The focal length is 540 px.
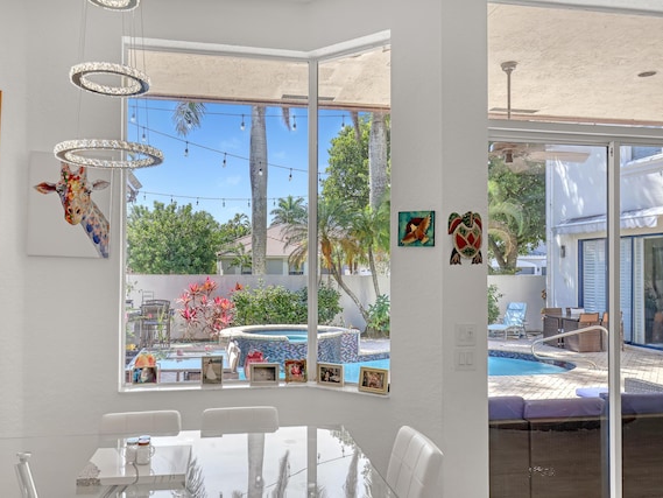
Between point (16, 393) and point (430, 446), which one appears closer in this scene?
point (430, 446)

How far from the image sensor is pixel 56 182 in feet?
10.1

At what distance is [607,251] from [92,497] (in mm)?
3055

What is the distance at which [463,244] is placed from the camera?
300cm

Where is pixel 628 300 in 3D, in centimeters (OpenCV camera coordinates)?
(181, 31, 337)

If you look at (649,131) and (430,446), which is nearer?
(430,446)

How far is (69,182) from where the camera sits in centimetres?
312

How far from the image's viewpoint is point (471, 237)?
3012 millimetres

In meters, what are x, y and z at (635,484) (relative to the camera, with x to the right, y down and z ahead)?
(1.83, 1.42, 3.33)

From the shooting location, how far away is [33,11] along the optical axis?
3.08 m

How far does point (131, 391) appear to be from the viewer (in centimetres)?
317

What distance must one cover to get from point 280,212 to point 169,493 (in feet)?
6.90

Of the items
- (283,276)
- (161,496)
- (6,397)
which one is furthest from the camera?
(283,276)

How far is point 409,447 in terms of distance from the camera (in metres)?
2.20

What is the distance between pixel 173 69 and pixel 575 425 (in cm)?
331

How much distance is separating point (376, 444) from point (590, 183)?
2.03 meters

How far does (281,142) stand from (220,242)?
0.76 metres

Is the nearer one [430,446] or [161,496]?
[161,496]

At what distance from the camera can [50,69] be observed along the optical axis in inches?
122

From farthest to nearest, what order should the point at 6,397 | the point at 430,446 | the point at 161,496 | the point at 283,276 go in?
1. the point at 283,276
2. the point at 6,397
3. the point at 430,446
4. the point at 161,496

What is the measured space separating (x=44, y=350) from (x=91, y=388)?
342mm

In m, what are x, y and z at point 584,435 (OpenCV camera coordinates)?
(1.52, 1.12, 3.31)

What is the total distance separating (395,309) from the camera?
125 inches
